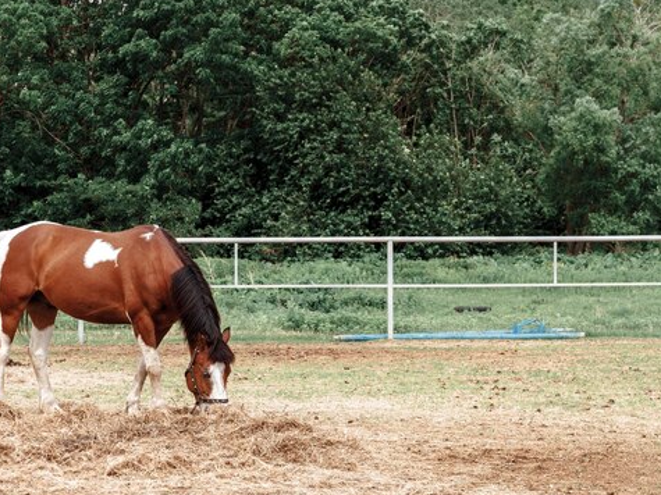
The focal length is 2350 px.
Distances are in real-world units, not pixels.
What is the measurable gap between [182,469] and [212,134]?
48446 millimetres

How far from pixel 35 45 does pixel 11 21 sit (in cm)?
83

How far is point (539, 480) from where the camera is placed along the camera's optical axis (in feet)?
46.6

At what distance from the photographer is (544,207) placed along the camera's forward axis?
6341cm

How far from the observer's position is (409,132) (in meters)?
68.1

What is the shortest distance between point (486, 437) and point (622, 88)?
159 feet

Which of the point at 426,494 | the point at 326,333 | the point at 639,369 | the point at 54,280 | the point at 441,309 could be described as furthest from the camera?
the point at 441,309

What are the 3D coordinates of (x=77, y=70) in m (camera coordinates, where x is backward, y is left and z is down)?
(-60.54, 6.55, -4.59)

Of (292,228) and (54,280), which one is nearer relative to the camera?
(54,280)

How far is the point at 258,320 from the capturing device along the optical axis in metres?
36.0

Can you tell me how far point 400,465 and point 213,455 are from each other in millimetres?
1198

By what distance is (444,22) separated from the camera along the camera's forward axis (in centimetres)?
6784

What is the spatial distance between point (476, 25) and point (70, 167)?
596 inches

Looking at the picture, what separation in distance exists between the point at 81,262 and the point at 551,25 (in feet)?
168

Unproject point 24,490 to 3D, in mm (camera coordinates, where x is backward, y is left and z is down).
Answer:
(-13116, 1717, 1362)

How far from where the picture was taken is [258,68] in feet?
198

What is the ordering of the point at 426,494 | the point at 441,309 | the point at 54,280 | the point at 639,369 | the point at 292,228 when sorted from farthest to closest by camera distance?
the point at 292,228
the point at 441,309
the point at 639,369
the point at 54,280
the point at 426,494

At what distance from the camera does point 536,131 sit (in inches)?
2593

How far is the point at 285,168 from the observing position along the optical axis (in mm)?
61095

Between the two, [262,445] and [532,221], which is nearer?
[262,445]

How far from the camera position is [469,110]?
66653mm

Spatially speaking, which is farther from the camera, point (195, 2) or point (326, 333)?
point (195, 2)

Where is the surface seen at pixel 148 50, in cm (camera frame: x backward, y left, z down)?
(-5821, 453, -489)
